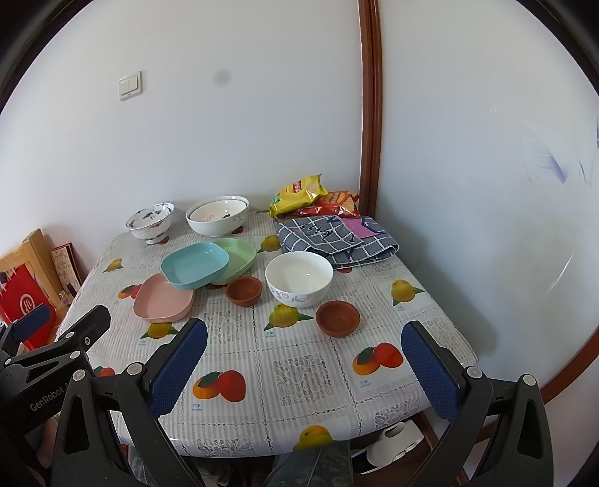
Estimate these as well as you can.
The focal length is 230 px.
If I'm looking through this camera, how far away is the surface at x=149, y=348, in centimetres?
32.0 cm.
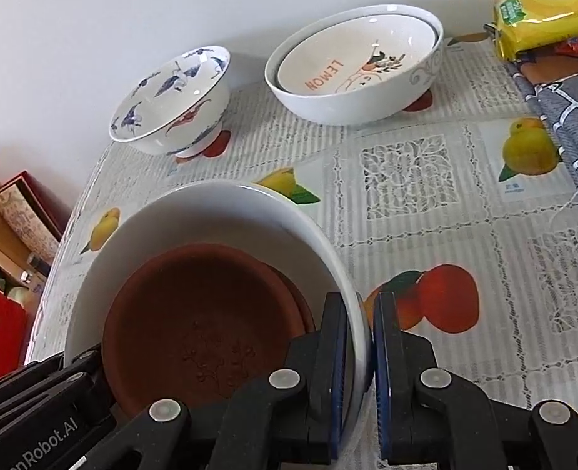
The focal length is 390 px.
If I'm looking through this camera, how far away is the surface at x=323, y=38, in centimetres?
43.1 cm.
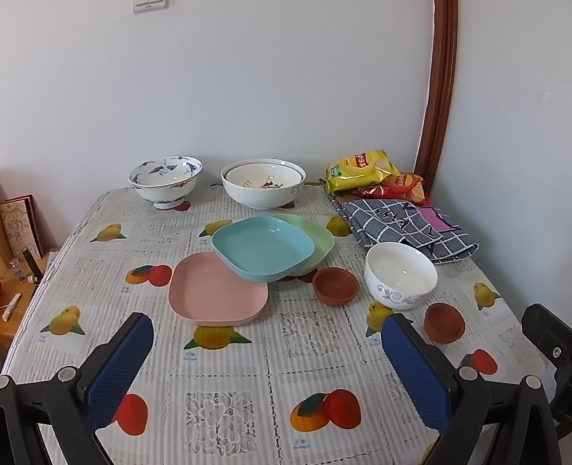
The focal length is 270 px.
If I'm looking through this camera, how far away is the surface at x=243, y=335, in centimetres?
34.5 cm.
